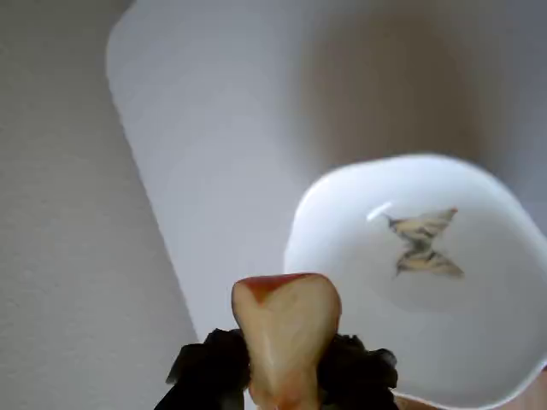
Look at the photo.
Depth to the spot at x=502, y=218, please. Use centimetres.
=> I'd estimate 13.4 cm.
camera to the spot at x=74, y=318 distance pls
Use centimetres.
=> The camera is 27.3 cm from the spot at x=74, y=318.
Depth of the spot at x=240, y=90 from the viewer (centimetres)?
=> Looks like 23.6 cm.
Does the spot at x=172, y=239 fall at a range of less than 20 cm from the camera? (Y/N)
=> N
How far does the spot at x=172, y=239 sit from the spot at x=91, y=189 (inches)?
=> It's about 3.9 in.
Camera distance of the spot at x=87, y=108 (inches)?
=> It's 12.5 in away.
